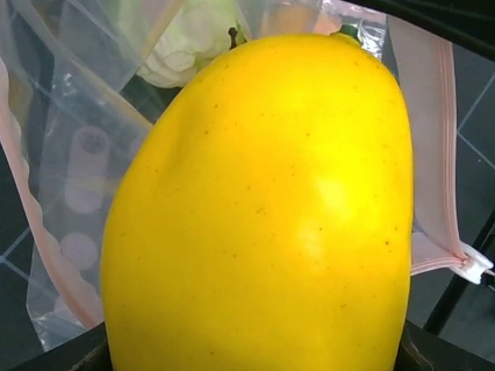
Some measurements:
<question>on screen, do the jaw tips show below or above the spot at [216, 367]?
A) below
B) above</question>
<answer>B</answer>
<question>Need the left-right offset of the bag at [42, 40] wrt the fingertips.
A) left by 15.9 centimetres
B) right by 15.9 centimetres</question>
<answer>A</answer>
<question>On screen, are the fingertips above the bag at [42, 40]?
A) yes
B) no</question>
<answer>B</answer>
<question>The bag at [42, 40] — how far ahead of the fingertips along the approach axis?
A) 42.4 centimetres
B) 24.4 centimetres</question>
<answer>B</answer>
